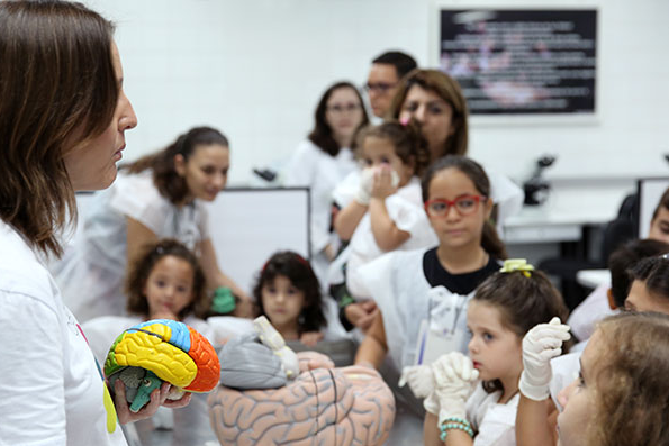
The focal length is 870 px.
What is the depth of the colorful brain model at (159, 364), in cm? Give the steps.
Edge pixels: (105, 376), (213, 347)
Real size ~ 15.3 cm
Apparent size = sqrt((213 - 105)**2 + (376 - 347)**2) = 112 px
Distance = focal length * real size / apparent size = 870 * 15.3 / 112 = 118.8 cm
